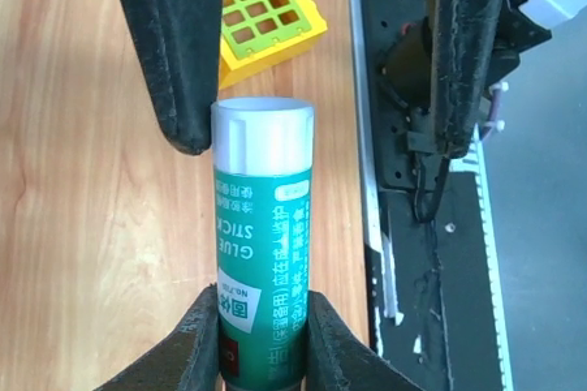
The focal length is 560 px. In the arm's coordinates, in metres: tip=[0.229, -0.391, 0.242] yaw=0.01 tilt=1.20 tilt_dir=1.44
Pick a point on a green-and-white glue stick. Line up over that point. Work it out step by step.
Green-and-white glue stick: pixel (262, 134)
Where the gripper would land: (140, 358)
Error right in the picture ≈ -0.021 m (measured parallel to the ground, though from here the point appears right of the landing spot)
Error up in the picture ≈ 0.020 m
Picture right, in the arm's axes = (cos(yaw), sin(yaw)) = (cos(0.01), sin(0.01)) = (1.000, 0.010)
Picture up, in the arm's axes = (-sin(yaw), cos(yaw)) = (-0.010, 1.000)
Move = error right · picture right + error up · picture up = -0.021 · (1.000, 0.010) + 0.020 · (-0.010, 1.000) = (-0.021, 0.020) m
Target = tip + move = (0.229, -0.391) + (-0.021, 0.020) = (0.208, -0.371) m
Distance to move = √((-0.021)² + 0.020²) = 0.029 m
Lined up before the move (within 0.02 m)? 0.029 ≥ 0.02, so no
